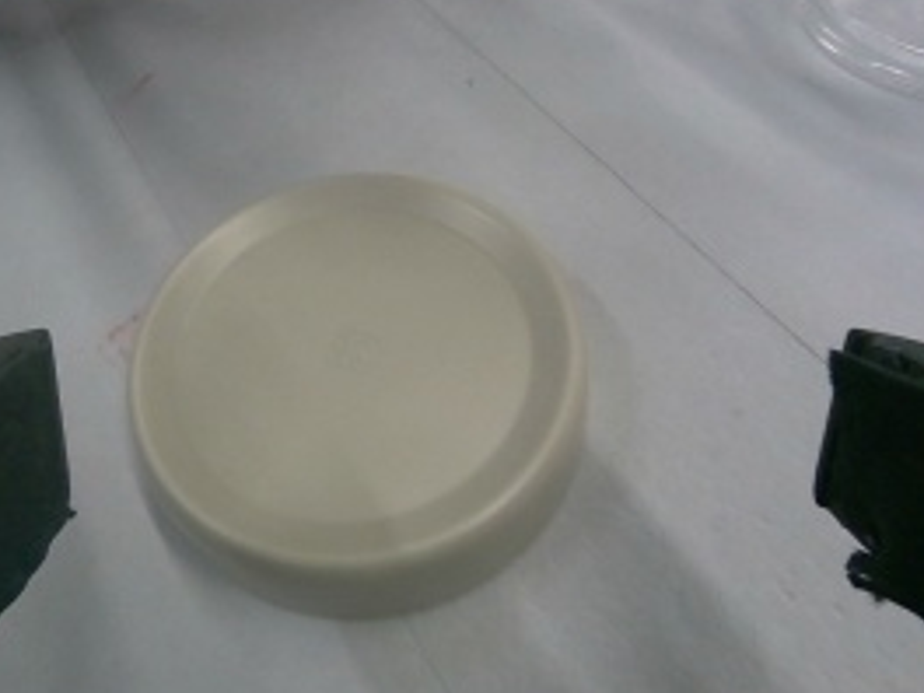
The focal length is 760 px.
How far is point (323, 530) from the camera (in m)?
0.117
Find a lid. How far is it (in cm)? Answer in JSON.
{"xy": [358, 386], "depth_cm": 13.0}
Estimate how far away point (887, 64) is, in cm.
18.3
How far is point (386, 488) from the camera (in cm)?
11.9
